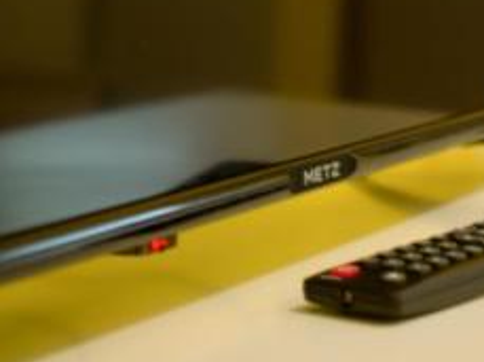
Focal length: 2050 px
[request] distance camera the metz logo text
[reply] 0.915 meters
